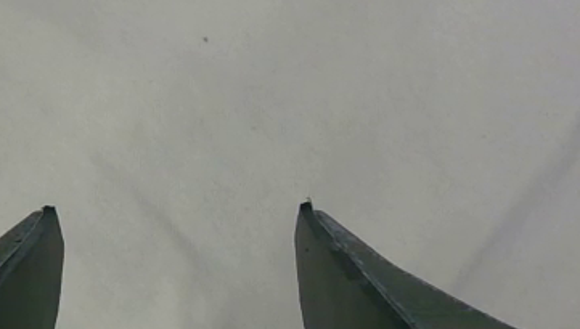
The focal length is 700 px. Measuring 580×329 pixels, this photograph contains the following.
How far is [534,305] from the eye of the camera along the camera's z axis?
283 mm

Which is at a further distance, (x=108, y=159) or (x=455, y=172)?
(x=455, y=172)

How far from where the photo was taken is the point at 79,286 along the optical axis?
0.249 metres

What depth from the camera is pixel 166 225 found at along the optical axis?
0.858 ft

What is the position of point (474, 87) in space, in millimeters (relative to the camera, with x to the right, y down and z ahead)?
(75, -32, 301)

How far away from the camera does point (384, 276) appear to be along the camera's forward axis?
0.354 feet

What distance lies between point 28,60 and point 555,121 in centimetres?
21.7

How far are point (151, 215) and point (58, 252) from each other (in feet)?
0.416

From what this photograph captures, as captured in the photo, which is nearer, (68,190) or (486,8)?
(68,190)

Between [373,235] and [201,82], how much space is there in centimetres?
9.0

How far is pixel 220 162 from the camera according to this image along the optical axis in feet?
0.891

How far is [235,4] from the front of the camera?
29.0cm

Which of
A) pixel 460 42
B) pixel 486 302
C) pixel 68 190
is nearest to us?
pixel 68 190

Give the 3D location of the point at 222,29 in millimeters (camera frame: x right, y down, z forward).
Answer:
(-29, -56, 285)

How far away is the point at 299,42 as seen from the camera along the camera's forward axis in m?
0.291

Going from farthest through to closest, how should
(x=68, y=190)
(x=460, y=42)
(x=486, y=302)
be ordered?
(x=460, y=42) → (x=486, y=302) → (x=68, y=190)

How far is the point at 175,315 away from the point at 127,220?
0.040 metres

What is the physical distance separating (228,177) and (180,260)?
1.47 inches

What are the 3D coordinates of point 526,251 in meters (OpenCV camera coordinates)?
(0.090, 0.034, 0.288)

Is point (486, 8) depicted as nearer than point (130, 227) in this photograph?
No

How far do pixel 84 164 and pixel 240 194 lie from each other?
0.061m

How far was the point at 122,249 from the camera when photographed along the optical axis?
0.256 meters

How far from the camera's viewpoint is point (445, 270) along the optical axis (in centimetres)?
27.9
